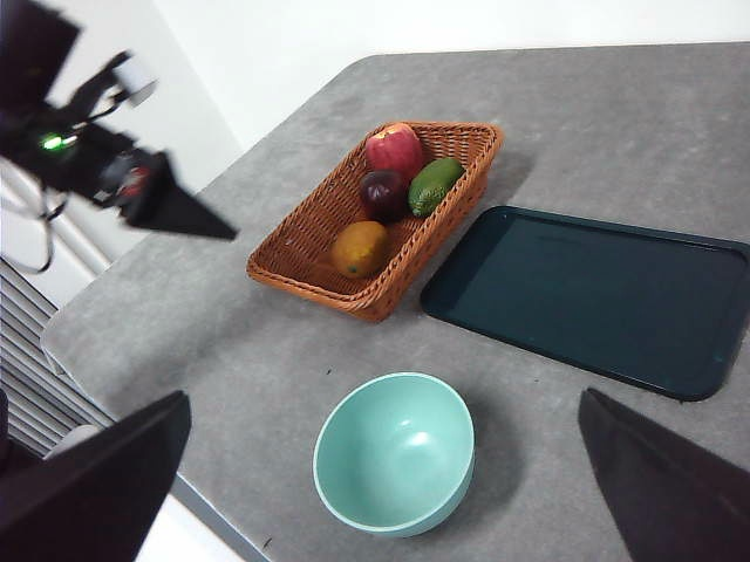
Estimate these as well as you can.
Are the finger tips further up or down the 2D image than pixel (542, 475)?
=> up
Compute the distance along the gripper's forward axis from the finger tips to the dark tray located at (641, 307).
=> around 30.2 centimetres
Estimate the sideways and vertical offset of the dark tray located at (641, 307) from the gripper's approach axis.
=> right 21.5 centimetres and down 11.1 centimetres
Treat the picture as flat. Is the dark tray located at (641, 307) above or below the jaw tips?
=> above
